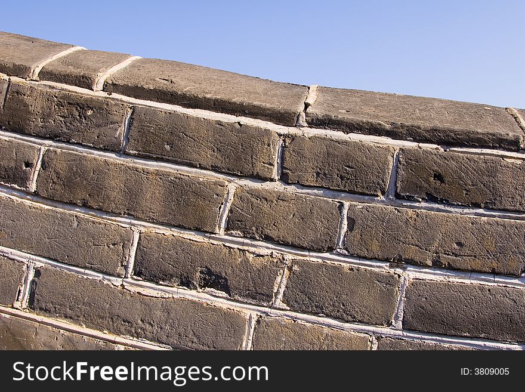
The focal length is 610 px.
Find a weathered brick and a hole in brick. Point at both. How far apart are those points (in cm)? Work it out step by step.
Weathered brick: pixel (135, 312), depth: about 107.8 cm
Hole in brick: pixel (212, 280), depth: about 107.4 cm
Offset across the image: about 14.8 cm
Depth offset = 107.8 - 107.4 = 0.4 cm
Total distance = sqrt(offset across the image^2 + depth offset^2) = sqrt(14.8^2 + 0.4^2) = 14.8 cm
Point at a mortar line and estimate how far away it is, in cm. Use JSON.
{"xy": [49, 59], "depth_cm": 115.4}
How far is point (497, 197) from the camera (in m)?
1.049
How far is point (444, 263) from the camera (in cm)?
105.6
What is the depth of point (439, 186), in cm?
105.7
